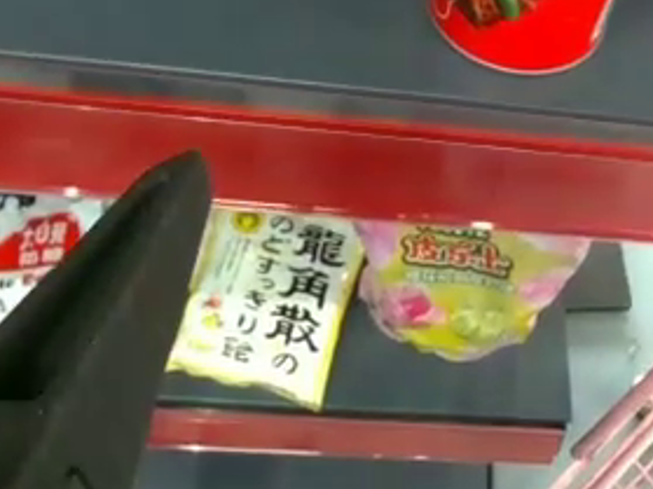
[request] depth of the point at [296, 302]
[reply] 64.8 cm.
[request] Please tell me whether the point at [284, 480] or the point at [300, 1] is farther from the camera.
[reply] The point at [284, 480].
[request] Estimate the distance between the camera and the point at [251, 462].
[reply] 101.9 cm.
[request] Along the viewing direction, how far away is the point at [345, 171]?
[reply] 26.4 cm.
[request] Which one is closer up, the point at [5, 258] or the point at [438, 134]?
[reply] The point at [438, 134].
